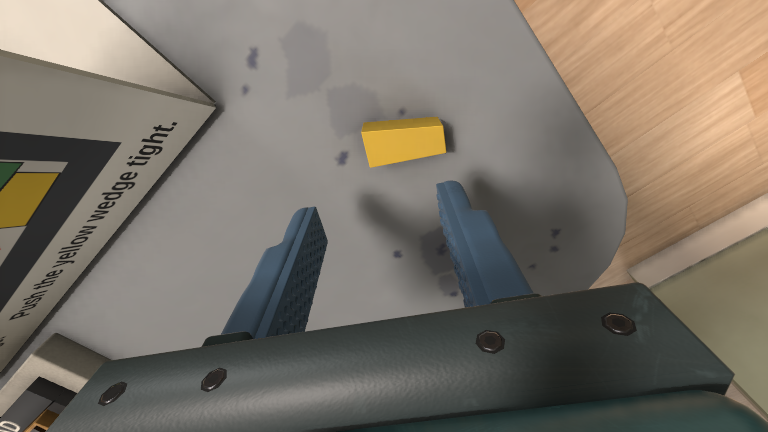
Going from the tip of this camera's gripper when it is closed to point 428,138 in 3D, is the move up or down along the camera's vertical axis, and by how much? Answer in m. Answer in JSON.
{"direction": "up", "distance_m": 0.037}

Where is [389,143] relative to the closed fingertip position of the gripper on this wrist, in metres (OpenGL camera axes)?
(0.005, 0.035, -0.015)

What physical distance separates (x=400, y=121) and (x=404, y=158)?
0.069ft

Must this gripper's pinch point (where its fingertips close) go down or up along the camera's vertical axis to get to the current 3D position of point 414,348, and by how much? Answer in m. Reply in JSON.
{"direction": "down", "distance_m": 0.024}

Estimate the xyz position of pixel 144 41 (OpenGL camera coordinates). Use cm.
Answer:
(-11.4, 8.3, -15.9)

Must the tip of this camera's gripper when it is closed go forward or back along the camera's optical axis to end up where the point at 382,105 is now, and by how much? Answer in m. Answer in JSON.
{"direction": "forward", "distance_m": 0.024}

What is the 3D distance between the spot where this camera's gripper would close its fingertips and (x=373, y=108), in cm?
6.1

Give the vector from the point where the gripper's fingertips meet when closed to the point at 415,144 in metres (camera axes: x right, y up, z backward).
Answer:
(0.018, 0.035, -0.015)

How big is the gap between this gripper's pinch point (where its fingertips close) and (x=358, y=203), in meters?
0.06

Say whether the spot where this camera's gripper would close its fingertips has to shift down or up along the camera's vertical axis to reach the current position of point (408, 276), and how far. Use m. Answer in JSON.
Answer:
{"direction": "down", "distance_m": 0.043}

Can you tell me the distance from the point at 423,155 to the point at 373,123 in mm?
32

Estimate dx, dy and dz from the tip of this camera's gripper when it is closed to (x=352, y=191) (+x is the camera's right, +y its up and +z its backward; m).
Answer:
(-0.017, 0.014, -0.049)

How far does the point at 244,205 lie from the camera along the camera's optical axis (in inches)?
8.12

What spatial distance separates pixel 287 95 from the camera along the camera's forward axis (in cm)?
17.4

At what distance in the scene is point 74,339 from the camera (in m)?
0.27

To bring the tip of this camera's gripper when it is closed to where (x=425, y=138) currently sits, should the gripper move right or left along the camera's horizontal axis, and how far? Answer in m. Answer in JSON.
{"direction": "right", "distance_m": 0.023}

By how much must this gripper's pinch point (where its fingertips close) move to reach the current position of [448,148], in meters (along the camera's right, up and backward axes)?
(0.038, 0.037, -0.036)

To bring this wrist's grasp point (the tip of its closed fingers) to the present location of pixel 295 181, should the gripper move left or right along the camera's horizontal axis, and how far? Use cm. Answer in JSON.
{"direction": "left", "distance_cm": 5.0}

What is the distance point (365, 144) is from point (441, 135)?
38mm

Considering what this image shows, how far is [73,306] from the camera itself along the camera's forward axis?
0.25 m
